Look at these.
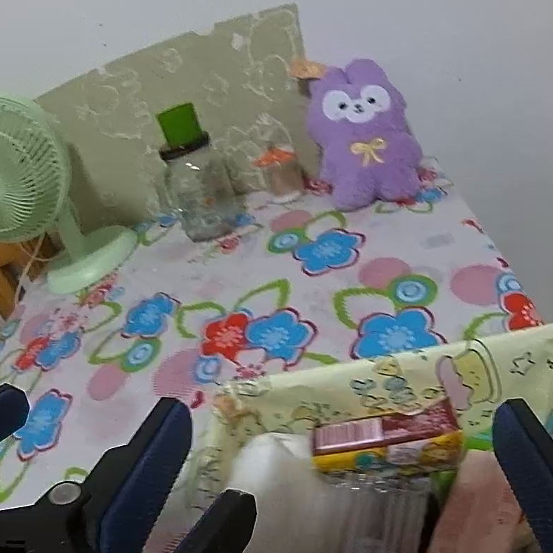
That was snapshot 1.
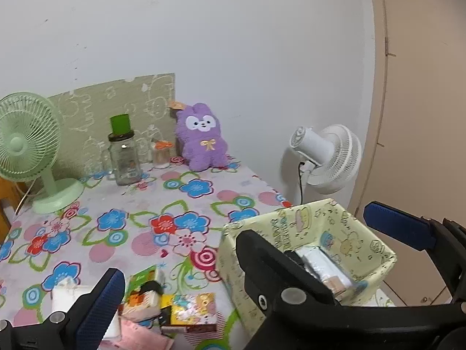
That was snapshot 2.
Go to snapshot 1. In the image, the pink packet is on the right.
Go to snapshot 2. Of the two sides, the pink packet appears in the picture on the left.
